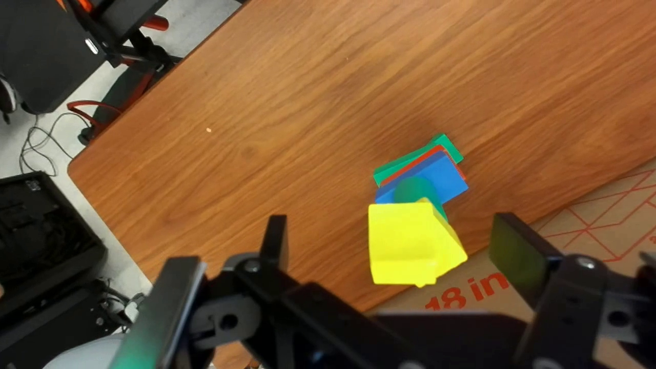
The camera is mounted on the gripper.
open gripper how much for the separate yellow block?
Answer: 4.1 centimetres
